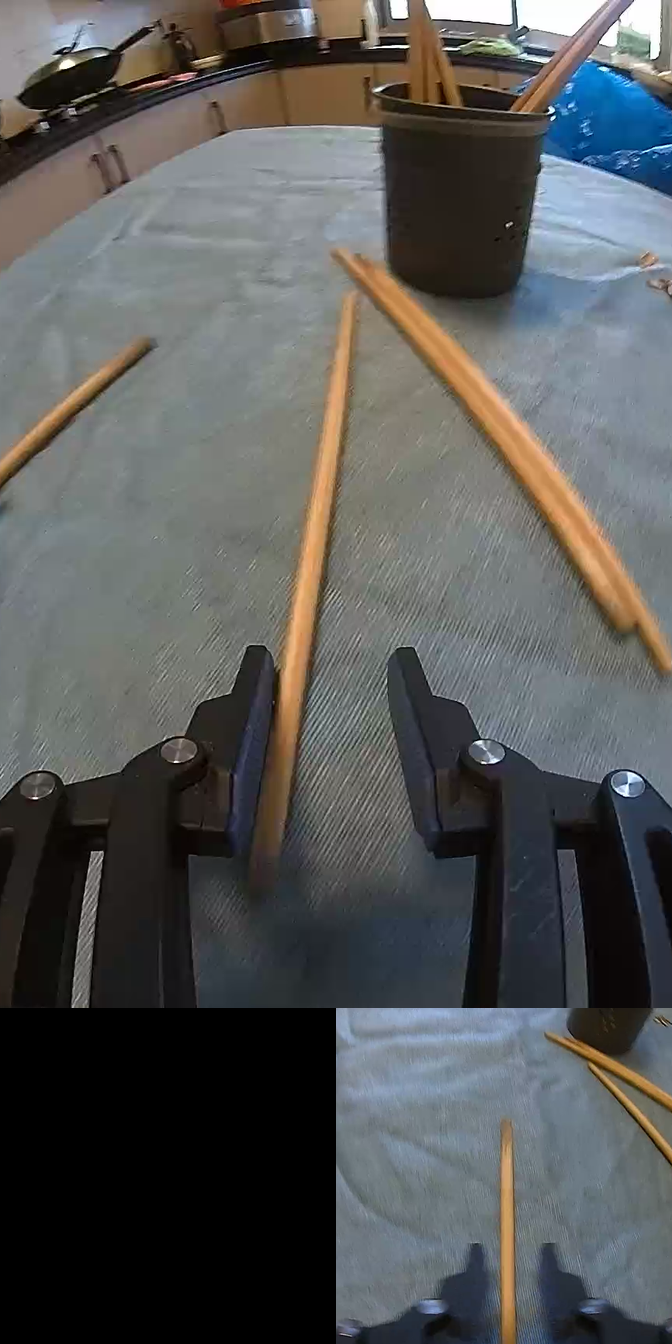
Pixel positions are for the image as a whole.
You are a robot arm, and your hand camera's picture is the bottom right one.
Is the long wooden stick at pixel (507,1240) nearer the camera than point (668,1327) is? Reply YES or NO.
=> NO
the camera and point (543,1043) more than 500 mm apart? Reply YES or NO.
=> NO
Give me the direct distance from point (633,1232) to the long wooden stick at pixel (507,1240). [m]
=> About 0.081 m
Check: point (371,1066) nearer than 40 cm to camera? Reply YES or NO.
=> YES
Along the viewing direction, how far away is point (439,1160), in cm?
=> About 17.3 cm
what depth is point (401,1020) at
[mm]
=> About 240 mm
